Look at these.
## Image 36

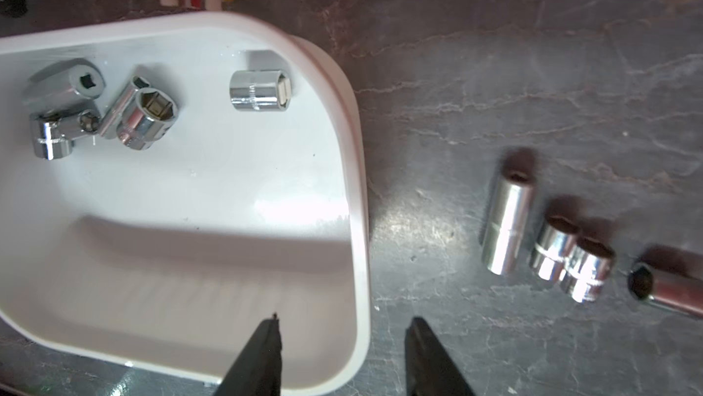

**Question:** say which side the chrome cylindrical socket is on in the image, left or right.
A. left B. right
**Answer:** B.

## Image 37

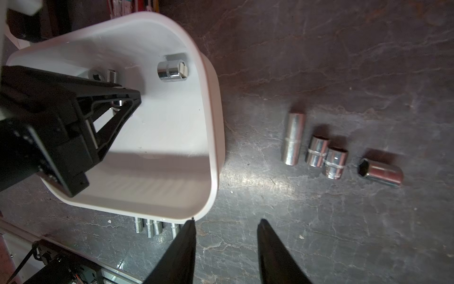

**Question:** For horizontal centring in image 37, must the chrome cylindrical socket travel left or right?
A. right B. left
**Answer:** B.

